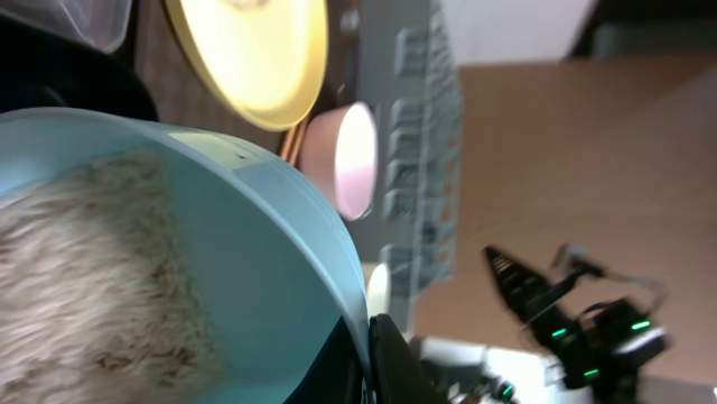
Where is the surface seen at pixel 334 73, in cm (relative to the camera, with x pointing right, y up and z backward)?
(-3.2, 15.1, -42.6)

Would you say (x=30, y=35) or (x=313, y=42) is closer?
(x=30, y=35)

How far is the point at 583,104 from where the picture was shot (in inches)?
38.71

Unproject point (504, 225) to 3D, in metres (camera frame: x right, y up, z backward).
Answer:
(0.404, -0.062, -1.024)

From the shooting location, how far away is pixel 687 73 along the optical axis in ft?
3.016

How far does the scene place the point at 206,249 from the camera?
0.440 feet

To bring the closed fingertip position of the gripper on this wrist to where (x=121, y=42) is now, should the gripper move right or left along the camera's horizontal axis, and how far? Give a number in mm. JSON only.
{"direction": "left", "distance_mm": 117}

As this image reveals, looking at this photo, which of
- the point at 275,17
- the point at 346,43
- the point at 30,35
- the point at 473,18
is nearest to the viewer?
the point at 30,35

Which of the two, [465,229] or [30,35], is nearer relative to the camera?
[30,35]

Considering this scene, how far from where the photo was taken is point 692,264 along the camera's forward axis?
2.931 ft

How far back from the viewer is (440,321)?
1052 millimetres

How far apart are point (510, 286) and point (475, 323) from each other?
63.3 centimetres

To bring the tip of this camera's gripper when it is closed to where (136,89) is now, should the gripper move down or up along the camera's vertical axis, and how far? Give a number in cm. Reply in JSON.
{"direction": "up", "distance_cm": 8.2}

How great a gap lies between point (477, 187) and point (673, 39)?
61.5 cm

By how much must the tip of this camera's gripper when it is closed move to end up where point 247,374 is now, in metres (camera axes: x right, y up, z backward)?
(-0.043, -0.032, -0.044)

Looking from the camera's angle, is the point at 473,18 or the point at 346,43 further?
the point at 473,18

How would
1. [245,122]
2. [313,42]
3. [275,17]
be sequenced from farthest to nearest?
[313,42], [275,17], [245,122]

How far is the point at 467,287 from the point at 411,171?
2.233ft

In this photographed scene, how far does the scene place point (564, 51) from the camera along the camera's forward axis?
38.91 inches

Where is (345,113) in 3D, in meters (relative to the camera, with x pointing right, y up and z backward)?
(-0.015, 0.085, -0.349)

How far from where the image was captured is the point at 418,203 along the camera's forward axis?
0.463 metres

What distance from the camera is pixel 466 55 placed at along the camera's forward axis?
3.384 feet

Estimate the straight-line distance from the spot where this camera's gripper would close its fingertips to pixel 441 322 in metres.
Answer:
1.032

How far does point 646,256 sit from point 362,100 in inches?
35.14

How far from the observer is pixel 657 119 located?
36.70 inches

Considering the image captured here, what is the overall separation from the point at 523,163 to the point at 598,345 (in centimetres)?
65.9

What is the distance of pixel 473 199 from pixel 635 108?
0.476m
